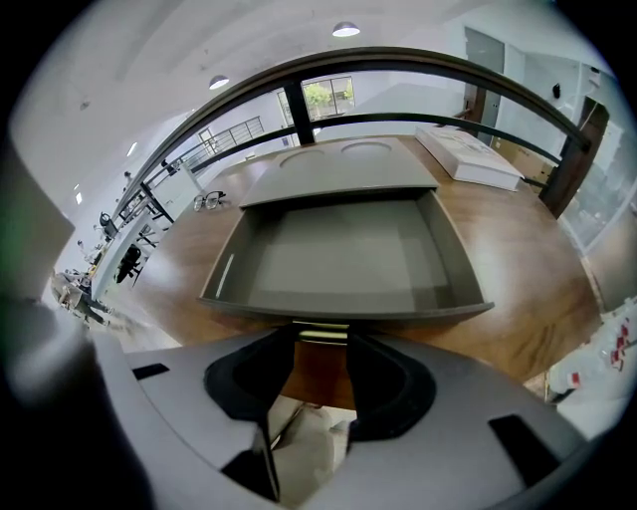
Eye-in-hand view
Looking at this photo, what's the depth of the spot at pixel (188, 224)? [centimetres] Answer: Estimated at 32.8 centimeters.
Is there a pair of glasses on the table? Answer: Yes, there is.
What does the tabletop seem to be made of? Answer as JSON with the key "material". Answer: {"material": "wood"}
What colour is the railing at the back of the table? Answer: Black
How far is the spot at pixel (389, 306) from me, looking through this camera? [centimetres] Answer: Maybe 10.8 centimeters.
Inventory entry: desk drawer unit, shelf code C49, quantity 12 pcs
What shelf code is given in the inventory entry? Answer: C49
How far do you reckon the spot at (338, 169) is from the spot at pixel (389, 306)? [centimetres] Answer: approx 14.8 centimeters
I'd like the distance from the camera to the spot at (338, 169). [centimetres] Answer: Estimated at 15.6 centimeters.
